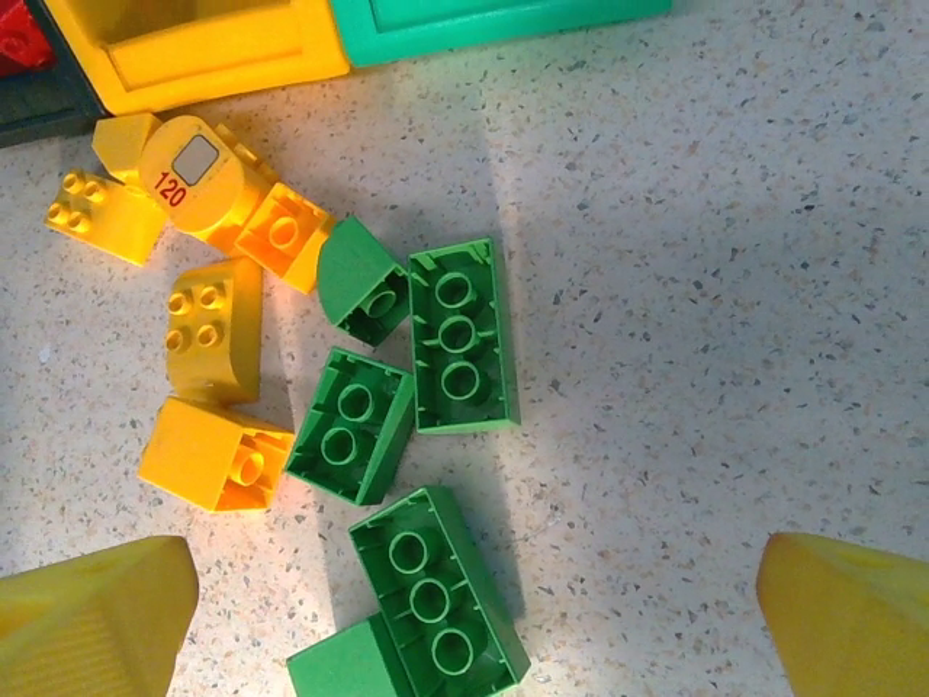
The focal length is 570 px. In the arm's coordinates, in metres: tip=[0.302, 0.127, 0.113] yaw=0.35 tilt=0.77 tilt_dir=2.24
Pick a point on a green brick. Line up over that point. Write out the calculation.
Green brick: at (462, 355)
Going straight down, the gripper lands at: (564, 536)
Error right in the picture: about -0.028 m
Error up in the picture: about 0.059 m
Picture right, in the arm's axes = (cos(yaw), sin(yaw)) = (cos(0.35), sin(0.35)) = (0.939, 0.343)
Picture up, in the arm's axes = (-sin(yaw), cos(yaw)) = (-0.343, 0.939)
Move = error right * picture right + error up * picture up = -0.028 * (0.939, 0.343) + 0.059 * (-0.343, 0.939) = (-0.047, 0.046) m
New position = tip + move = (0.302, 0.127) + (-0.047, 0.046) = (0.255, 0.173) m
Distance to move = sqrt((-0.047)^2 + 0.046^2) = 0.066 m
Already lined up (within 0.02 m)? 0.066 >= 0.02, so no
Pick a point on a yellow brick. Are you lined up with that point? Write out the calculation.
Yellow brick: at (214, 304)
Going straight down, the gripper lands at: (564, 536)
Error right in the picture: about -0.131 m
Error up in the picture: about 0.088 m
Picture right, in the arm's axes = (cos(yaw), sin(yaw)) = (cos(0.35), sin(0.35)) = (0.939, 0.343)
Picture up, in the arm's axes = (-sin(yaw), cos(yaw)) = (-0.343, 0.939)
Move = error right * picture right + error up * picture up = -0.131 * (0.939, 0.343) + 0.088 * (-0.343, 0.939) = (-0.153, 0.038) m
New position = tip + move = (0.302, 0.127) + (-0.153, 0.038) = (0.149, 0.165) m
Distance to move = sqrt((-0.153)^2 + 0.038^2) = 0.158 m
Lined up (within 0.02 m)? 0.158 >= 0.02, so no
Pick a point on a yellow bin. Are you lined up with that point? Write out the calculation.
Yellow bin: at (150, 54)
Going straight down, the gripper lands at: (564, 536)
Error right in the picture: about -0.156 m
Error up in the picture: about 0.193 m
Picture right, in the arm's axes = (cos(yaw), sin(yaw)) = (cos(0.35), sin(0.35)) = (0.939, 0.343)
Picture up, in the arm's axes = (-sin(yaw), cos(yaw)) = (-0.343, 0.939)
Move = error right * picture right + error up * picture up = -0.156 * (0.939, 0.343) + 0.193 * (-0.343, 0.939) = (-0.213, 0.128) m
New position = tip + move = (0.302, 0.127) + (-0.213, 0.128) = (0.089, 0.255) m
Distance to move = sqrt((-0.213)^2 + 0.128^2) = 0.249 m
Lined up (within 0.02 m)? 0.249 >= 0.02, so no
